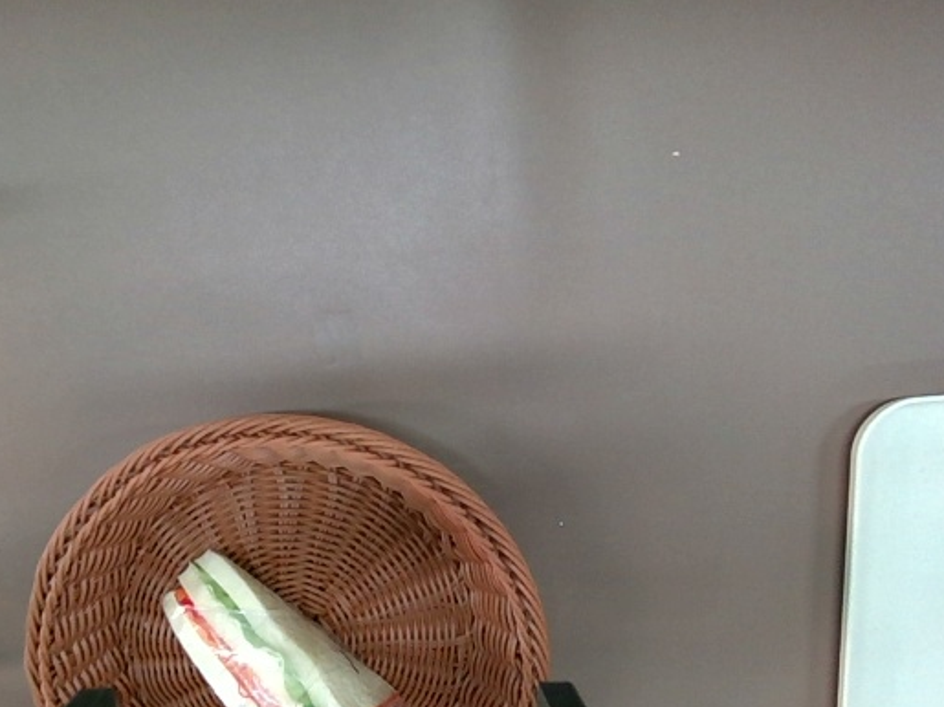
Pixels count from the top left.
tool-frame move to the sandwich at (274, 678): 3.9 cm to the left, 10.4 cm down, 18.5 cm forward
